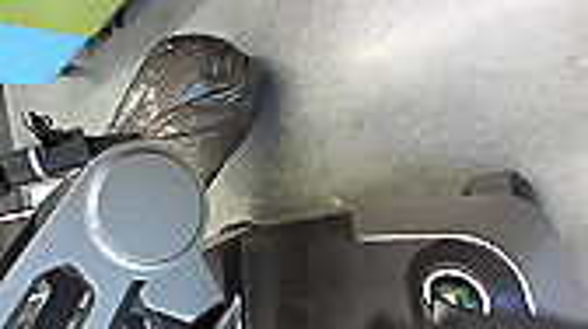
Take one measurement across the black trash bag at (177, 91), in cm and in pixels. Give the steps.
Actual span ≈ 22.6 cm
Endpoints: (141, 72), (246, 128)
Apparent span = √((246 - 141)² + (128 - 72)²) = 119 px
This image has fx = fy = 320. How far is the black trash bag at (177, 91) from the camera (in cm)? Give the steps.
Depth = focal length × actual span / apparent span = 320 × 22.6 / 119 = 60.8 cm
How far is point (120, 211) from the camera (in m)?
0.254
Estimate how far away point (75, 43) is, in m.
1.187
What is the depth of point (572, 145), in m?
0.435
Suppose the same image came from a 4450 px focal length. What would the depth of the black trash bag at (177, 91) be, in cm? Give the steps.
Depth = focal length × actual span / apparent span = 4450 × 22.6 / 119 = 845.1 cm
